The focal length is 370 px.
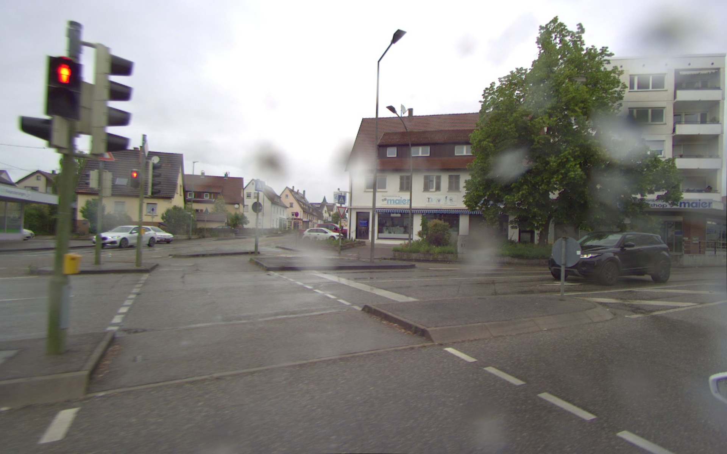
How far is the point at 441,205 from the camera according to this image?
32.5 meters

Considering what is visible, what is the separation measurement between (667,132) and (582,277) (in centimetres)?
2892

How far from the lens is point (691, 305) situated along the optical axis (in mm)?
7745

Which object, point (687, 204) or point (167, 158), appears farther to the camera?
point (167, 158)

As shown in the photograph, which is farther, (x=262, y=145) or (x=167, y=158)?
(x=167, y=158)

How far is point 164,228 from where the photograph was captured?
1540 inches

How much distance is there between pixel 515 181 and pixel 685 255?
12250 mm

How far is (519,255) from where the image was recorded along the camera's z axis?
20903 millimetres

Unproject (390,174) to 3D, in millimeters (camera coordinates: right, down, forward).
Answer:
(2197, -4799, 34032)

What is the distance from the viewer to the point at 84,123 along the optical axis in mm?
3847

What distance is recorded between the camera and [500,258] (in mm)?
20998

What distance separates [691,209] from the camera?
27715mm

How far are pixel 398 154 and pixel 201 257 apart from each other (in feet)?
73.2

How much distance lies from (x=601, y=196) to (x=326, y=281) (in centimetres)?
1907

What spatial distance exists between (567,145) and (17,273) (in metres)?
23.6

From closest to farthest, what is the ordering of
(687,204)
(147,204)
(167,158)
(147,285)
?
(147,285) < (687,204) < (147,204) < (167,158)

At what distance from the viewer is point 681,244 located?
2751 cm

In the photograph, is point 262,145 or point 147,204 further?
point 147,204

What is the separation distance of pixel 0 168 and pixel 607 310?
364ft

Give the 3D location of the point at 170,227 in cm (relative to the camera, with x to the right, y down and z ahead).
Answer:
(-2085, -25, 3965)

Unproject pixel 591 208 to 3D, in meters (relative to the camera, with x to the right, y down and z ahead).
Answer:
(12.93, -1.19, 21.44)

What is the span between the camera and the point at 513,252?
20.8 m

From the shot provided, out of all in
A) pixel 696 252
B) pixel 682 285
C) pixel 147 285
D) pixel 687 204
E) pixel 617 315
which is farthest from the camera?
pixel 687 204
